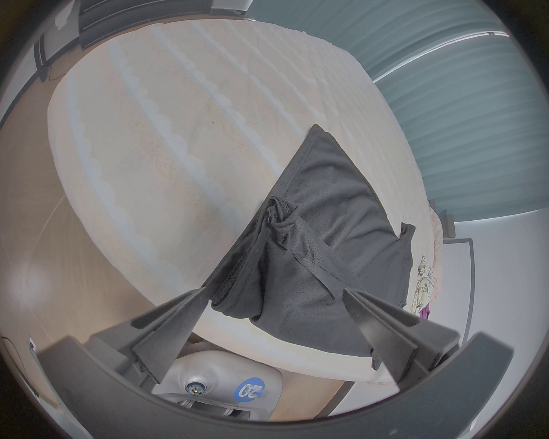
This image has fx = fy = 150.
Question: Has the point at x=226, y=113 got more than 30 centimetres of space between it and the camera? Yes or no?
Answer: No

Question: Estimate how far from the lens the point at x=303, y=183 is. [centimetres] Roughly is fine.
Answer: 18 centimetres

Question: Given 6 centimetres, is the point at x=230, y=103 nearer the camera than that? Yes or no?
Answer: No

